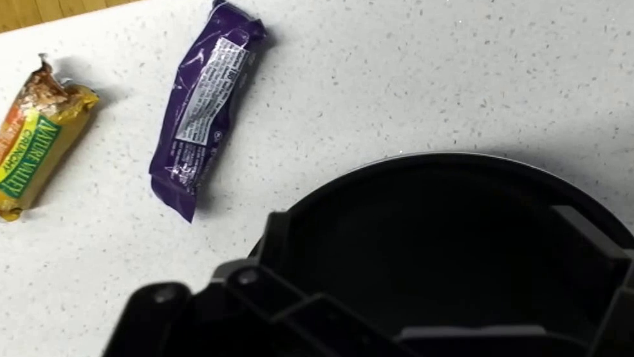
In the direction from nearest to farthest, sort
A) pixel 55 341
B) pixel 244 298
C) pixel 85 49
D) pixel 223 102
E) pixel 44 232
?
pixel 244 298
pixel 223 102
pixel 85 49
pixel 44 232
pixel 55 341

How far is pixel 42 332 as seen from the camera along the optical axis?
387mm

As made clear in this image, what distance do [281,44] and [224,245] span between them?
0.152 m

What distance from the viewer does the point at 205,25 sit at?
1.029 feet

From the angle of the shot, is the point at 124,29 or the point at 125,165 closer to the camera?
the point at 124,29

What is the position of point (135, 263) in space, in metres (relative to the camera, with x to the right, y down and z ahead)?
(-0.138, 0.065, 0.363)

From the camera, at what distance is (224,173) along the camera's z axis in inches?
13.31

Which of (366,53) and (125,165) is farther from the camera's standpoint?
(125,165)

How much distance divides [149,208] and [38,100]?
0.101 metres

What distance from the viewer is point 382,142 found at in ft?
1.058

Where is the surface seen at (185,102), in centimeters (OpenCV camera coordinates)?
(-8.3, -4.8, 29.8)

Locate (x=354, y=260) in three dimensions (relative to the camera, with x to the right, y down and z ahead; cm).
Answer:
(2.6, 5.7, 32.5)

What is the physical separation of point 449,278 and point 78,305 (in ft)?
0.941

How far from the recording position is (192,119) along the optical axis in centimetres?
30.3

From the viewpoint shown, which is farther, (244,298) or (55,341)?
(55,341)

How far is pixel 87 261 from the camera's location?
367 millimetres

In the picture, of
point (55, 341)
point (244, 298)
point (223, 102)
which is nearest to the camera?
point (244, 298)

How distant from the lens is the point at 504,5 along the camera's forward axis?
0.960 ft

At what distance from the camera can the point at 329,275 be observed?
1.077ft

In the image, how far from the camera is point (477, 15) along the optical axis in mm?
296

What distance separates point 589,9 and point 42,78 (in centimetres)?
35.5

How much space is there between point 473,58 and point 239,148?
0.169m

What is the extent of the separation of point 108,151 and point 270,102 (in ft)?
0.407
